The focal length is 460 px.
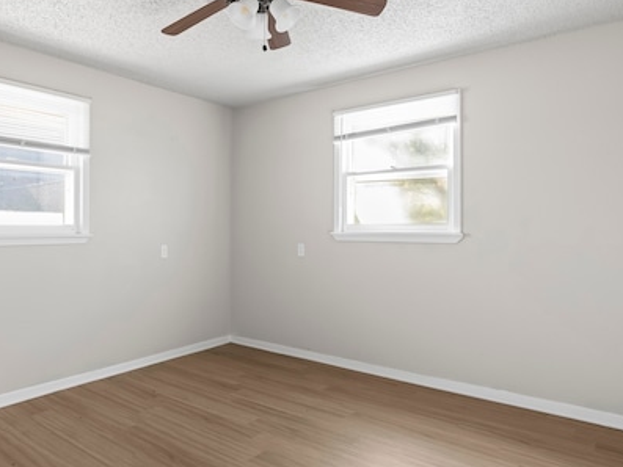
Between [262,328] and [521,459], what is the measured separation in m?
2.70

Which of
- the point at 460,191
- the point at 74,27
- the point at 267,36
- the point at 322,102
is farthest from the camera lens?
the point at 322,102

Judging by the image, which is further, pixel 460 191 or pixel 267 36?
pixel 460 191

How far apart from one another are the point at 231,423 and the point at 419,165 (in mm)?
2464

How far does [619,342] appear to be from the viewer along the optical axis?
3.17 metres

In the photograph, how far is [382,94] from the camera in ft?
13.2

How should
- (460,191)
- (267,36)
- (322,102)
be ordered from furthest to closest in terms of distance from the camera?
(322,102) → (460,191) → (267,36)

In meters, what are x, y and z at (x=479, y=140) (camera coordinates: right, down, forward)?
(1.23, -0.70, 3.62)

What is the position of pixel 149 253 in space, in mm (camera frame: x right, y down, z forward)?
(-1512, 182, 4123)

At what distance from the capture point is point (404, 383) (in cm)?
388

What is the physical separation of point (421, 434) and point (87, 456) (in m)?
1.95

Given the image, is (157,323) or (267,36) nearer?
(267,36)

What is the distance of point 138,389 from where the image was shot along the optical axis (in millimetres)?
3447

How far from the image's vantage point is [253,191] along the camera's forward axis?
483 centimetres

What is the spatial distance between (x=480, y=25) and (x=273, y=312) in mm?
3060

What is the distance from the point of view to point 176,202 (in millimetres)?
4377

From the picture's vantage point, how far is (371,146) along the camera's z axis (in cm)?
416

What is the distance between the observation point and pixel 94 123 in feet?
11.9

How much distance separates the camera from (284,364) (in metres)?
4.26

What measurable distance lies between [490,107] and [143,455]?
10.8ft

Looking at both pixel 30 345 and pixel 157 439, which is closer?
pixel 157 439

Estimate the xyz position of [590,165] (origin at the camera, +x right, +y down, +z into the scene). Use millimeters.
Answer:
(1793, -448, 3241)

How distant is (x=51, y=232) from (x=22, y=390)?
1178mm
